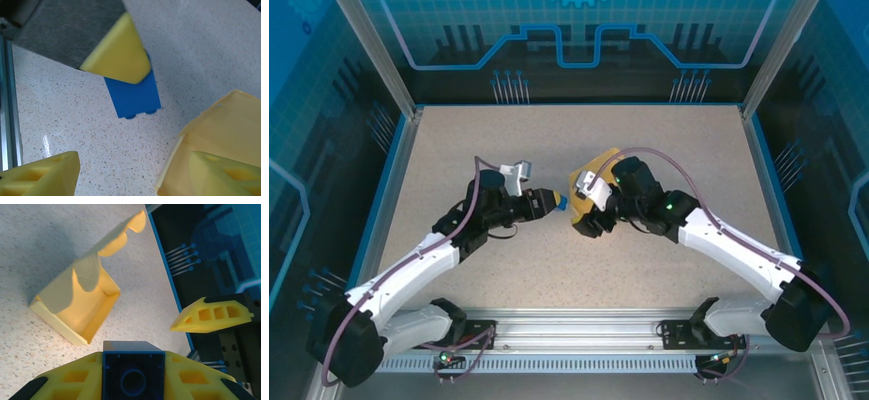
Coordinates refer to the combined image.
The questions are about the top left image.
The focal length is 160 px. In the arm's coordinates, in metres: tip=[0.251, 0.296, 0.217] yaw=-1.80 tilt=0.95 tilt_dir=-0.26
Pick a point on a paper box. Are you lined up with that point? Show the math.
Paper box: at (220, 131)
Going straight down, the gripper lands at: (129, 175)
Offset right in the image ≈ 0.124 m
Offset up in the image ≈ 0.050 m
Image right, in the arm's axes = (cos(yaw), sin(yaw)) = (cos(-1.80), sin(-1.80)) = (-0.227, -0.974)
Image up, in the arm's axes = (-sin(yaw), cos(yaw)) = (0.974, -0.227)
Move = offset right · image right + offset up · image up = 0.124 · (-0.227, -0.974) + 0.050 · (0.974, -0.227) = (0.021, -0.132) m
Target = tip + move = (0.251, 0.296) + (0.021, -0.132) = (0.272, 0.164) m
Distance to move = √(0.021² + (-0.132)²) = 0.134 m
Lined up (within 0.02 m)? 0.134 ≥ 0.02, so no
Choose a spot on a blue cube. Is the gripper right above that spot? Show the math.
Blue cube: at (133, 96)
Going straight down, the gripper lands at: (129, 175)
Offset right in the image ≈ 0.000 m
Offset up in the image ≈ 0.038 m
Image right, in the arm's axes = (cos(yaw), sin(yaw)) = (cos(-1.80), sin(-1.80)) = (-0.227, -0.974)
Image up, in the arm's axes = (-sin(yaw), cos(yaw)) = (0.974, -0.227)
Move = offset right · image right + offset up · image up = 0.000 · (-0.227, -0.974) + 0.038 · (0.974, -0.227) = (0.037, -0.009) m
Target = tip + move = (0.251, 0.296) + (0.037, -0.009) = (0.288, 0.287) m
Distance to move = √(0.037² + (-0.009)²) = 0.038 m
Lined up (within 0.02 m)? 0.038 ≥ 0.02, so no
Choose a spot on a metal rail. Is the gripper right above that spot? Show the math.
Metal rail: at (5, 102)
Going straight down, the gripper lands at: (129, 175)
Offset right in the image ≈ -0.259 m
Offset up in the image ≈ 0.140 m
Image right, in the arm's axes = (cos(yaw), sin(yaw)) = (cos(-1.80), sin(-1.80)) = (-0.227, -0.974)
Image up, in the arm's axes = (-sin(yaw), cos(yaw)) = (0.974, -0.227)
Move = offset right · image right + offset up · image up = -0.259 · (-0.227, -0.974) + 0.140 · (0.974, -0.227) = (0.195, 0.220) m
Target = tip + move = (0.251, 0.296) + (0.195, 0.220) = (0.446, 0.516) m
Distance to move = √(0.195² + 0.220²) = 0.294 m
Lined up (within 0.02 m)? 0.294 ≥ 0.02, so no
